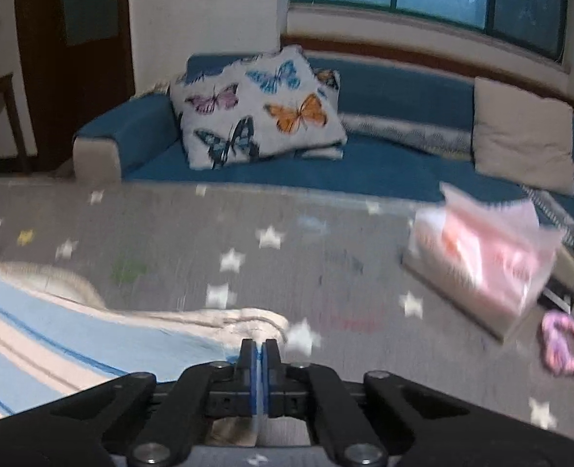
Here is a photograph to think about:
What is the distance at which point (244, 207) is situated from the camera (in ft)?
1.28

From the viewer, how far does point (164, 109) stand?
4.413 feet

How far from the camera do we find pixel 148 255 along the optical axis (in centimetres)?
31.0

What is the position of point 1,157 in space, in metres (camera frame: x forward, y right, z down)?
(2.027, -2.091, -0.618)

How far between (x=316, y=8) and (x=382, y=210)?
198.9 centimetres

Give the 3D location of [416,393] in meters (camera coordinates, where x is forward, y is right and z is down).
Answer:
(0.077, 0.032, 0.038)

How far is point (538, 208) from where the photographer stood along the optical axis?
1205 millimetres

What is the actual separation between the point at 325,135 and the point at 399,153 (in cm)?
36.9

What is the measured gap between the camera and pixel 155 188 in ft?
1.39

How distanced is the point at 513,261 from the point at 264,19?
171.4cm

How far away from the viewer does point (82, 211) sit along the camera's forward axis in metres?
0.38

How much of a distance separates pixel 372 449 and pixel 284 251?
27.2 centimetres

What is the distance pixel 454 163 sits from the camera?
1471 millimetres

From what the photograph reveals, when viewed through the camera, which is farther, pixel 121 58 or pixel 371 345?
pixel 121 58

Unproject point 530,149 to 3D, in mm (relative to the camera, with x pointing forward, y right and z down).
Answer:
(1354, 1120, -403)

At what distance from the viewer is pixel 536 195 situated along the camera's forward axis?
51.46 inches

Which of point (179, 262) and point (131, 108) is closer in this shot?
point (179, 262)

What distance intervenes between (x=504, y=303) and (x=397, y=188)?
100.7 cm

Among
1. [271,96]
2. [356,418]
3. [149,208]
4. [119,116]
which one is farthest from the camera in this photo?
[271,96]

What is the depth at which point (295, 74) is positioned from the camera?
135.6 centimetres

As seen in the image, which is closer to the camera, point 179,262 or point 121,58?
point 179,262

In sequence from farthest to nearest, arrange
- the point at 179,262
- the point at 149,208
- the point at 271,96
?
the point at 271,96, the point at 149,208, the point at 179,262

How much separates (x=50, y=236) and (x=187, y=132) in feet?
3.41
